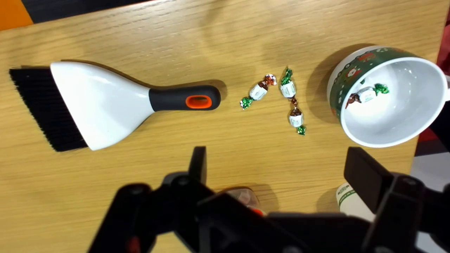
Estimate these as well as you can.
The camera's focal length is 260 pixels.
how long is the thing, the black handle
10 centimeters.
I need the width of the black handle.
3 centimeters.
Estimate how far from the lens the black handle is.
36 centimeters.
